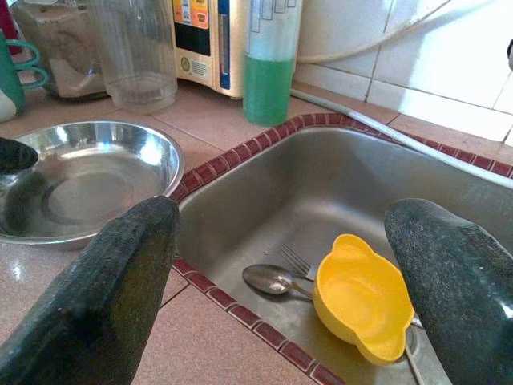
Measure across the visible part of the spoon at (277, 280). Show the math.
Real size ≈ 3.9 cm
Edges: (276, 295), (279, 266)
Apparent size = √((279 − 276)² + (295 − 266)²) = 29 px
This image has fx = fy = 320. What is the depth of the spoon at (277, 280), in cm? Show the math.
Distance from the camera = focal length × real size ÷ apparent size = 320 × 3.9 ÷ 29 = 43.0 cm
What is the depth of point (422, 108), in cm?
46.6
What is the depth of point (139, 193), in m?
0.290
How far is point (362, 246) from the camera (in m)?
0.400
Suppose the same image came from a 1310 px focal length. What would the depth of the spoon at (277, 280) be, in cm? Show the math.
Distance from the camera = focal length × real size ÷ apparent size = 1310 × 3.9 ÷ 29 = 176.2 cm
